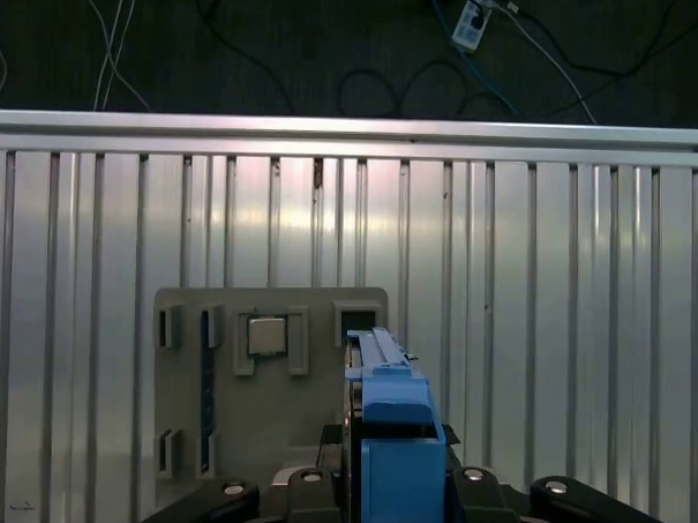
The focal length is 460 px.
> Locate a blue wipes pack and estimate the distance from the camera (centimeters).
I can't answer that: there isn't a blue wipes pack in the photo.
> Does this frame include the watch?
No
